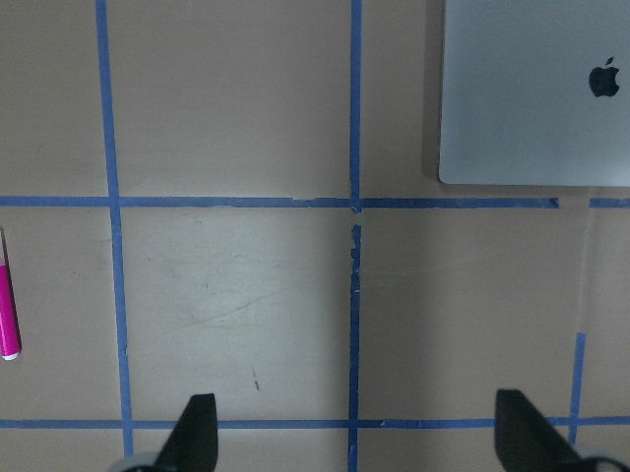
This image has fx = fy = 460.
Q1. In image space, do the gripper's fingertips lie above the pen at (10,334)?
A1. No.

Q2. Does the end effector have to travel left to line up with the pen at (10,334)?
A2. Yes.

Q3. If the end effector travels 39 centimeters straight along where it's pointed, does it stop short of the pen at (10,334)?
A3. No.

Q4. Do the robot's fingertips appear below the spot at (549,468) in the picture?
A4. No.

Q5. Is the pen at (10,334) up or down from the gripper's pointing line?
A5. Down.

